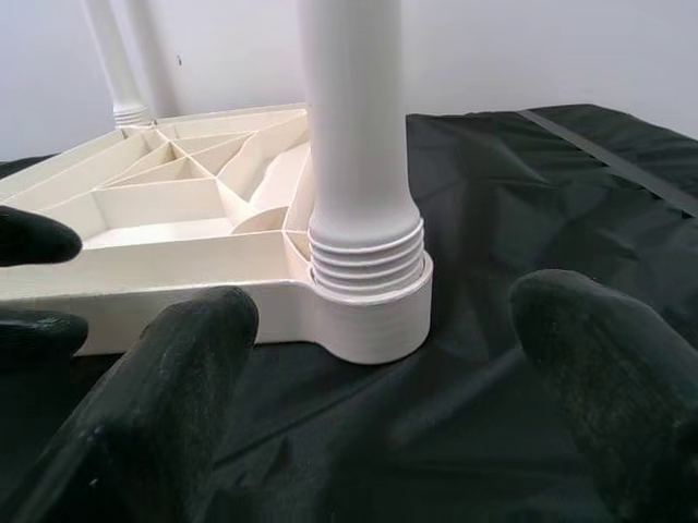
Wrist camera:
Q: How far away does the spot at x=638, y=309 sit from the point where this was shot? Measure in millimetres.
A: 72
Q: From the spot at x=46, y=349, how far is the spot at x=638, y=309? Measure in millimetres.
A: 185
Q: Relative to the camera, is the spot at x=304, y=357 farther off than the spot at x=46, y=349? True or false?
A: true
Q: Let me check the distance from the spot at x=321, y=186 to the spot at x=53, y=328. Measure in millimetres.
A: 112
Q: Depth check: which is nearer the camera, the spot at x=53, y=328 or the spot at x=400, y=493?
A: spot at x=400, y=493
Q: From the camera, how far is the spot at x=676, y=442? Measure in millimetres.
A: 57
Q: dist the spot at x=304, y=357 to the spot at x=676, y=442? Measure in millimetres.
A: 154
